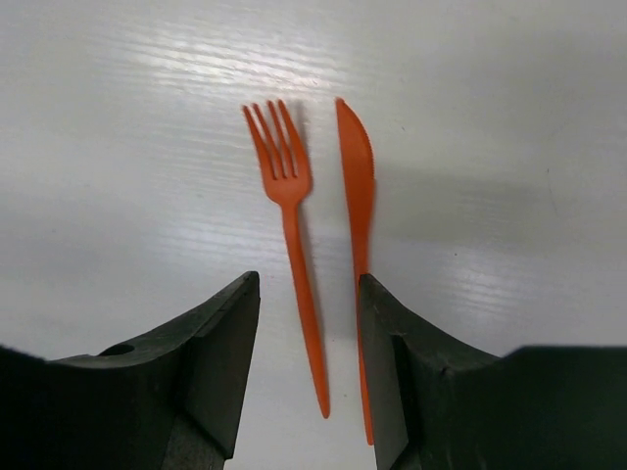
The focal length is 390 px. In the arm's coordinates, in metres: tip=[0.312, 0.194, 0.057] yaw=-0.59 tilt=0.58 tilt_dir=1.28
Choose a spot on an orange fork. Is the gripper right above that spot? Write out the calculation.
Orange fork: pixel (294, 235)
Going straight down, the gripper lands at: (326, 246)
Error right in the picture ≈ -0.015 m
Error up in the picture ≈ 0.006 m
Picture right, in the arm's axes = (cos(yaw), sin(yaw)) = (cos(-0.59), sin(-0.59)) = (0.831, -0.556)
Picture up, in the arm's axes = (-sin(yaw), cos(yaw)) = (0.556, 0.831)
Move = error right · picture right + error up · picture up = -0.015 · (0.831, -0.556) + 0.006 · (0.556, 0.831) = (-0.009, 0.013) m
New position = tip + move = (0.312, 0.194) + (-0.009, 0.013) = (0.303, 0.207) m
Length of the move = √((-0.009)² + 0.013²) = 0.016 m
Lined up (within 0.02 m)? 0.016 < 0.02, so yes
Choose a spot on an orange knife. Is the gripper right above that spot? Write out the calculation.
Orange knife: pixel (357, 186)
Going straight down, the gripper lands at: (326, 246)
Error right in the picture ≈ 0.014 m
Error up in the picture ≈ 0.030 m
Picture right, in the arm's axes = (cos(yaw), sin(yaw)) = (cos(-0.59), sin(-0.59)) = (0.831, -0.556)
Picture up, in the arm's axes = (-sin(yaw), cos(yaw)) = (0.556, 0.831)
Move = error right · picture right + error up · picture up = 0.014 · (0.831, -0.556) + 0.030 · (0.556, 0.831) = (0.028, 0.017) m
New position = tip + move = (0.312, 0.194) + (0.028, 0.017) = (0.340, 0.211) m
Length of the move = √(0.028² + 0.017²) = 0.033 m
Lined up (within 0.02 m)? 0.033 ≥ 0.02, so no
